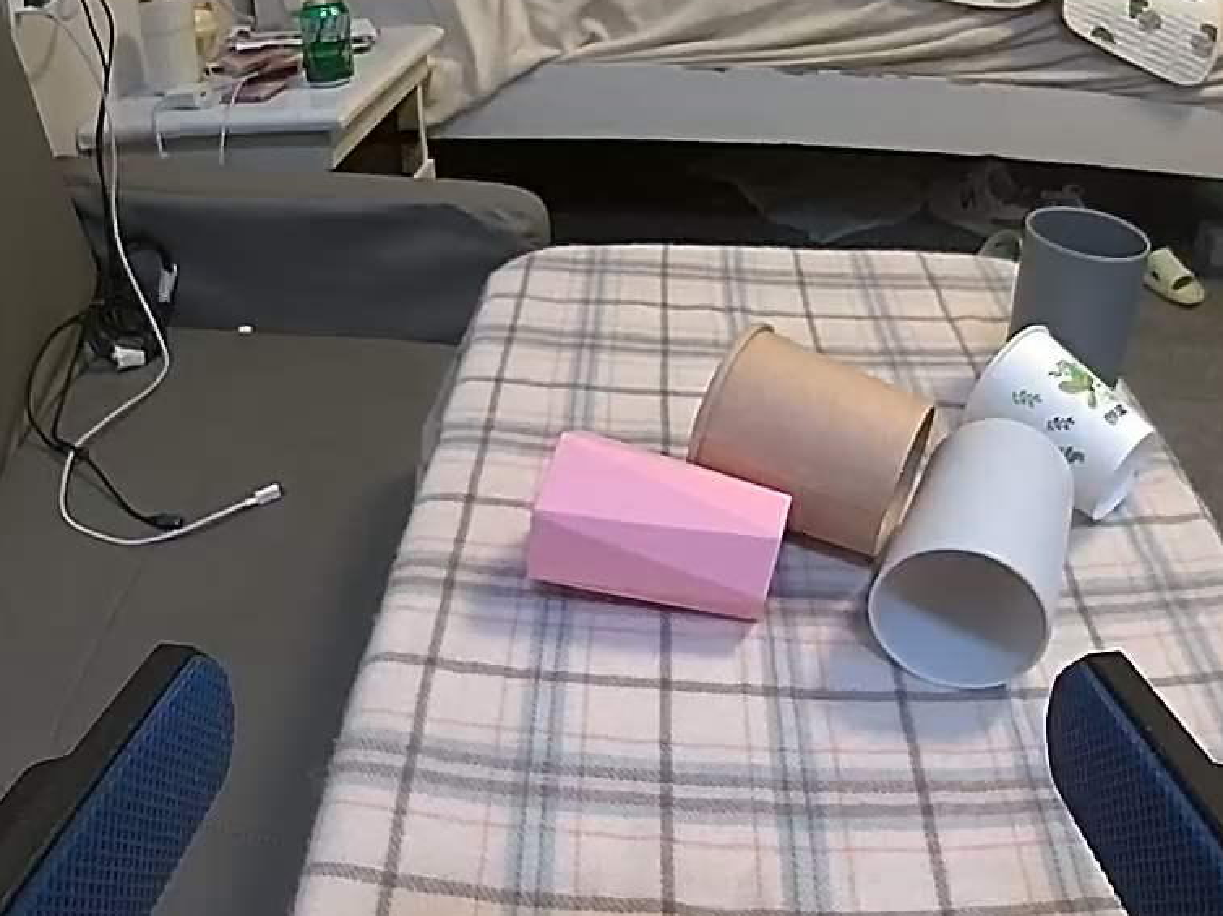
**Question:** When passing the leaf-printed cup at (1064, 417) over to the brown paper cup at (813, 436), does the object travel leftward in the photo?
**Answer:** yes

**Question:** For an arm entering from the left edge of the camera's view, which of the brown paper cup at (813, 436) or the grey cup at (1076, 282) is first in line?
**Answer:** the brown paper cup

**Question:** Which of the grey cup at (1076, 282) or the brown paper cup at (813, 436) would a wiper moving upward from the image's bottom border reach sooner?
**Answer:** the brown paper cup

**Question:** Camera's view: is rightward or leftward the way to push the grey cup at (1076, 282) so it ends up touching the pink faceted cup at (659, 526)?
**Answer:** leftward

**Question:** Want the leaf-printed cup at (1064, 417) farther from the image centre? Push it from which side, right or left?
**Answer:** left

